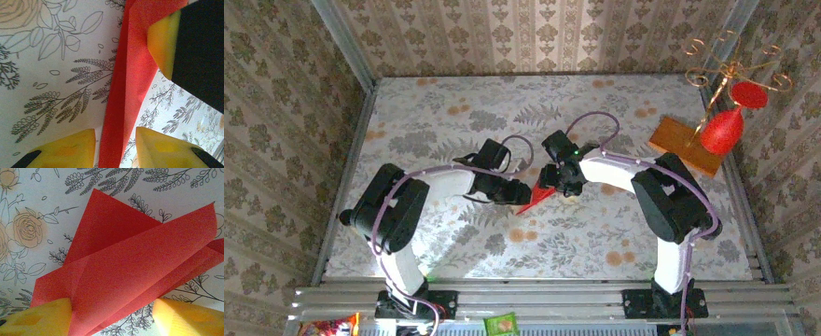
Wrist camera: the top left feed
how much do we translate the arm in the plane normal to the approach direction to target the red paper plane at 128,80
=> Right 0.01 m, then up 0.03 m.
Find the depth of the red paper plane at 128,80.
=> About 0.11 m.
